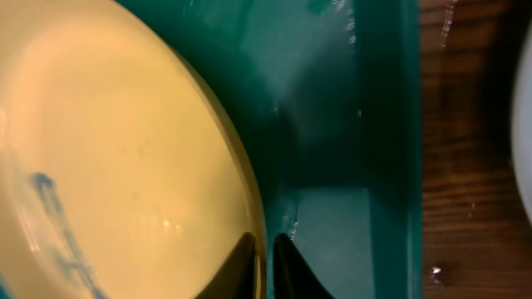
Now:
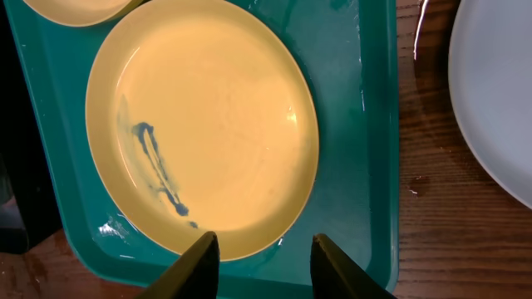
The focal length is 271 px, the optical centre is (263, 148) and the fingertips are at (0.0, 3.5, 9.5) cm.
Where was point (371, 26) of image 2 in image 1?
[376, 34]
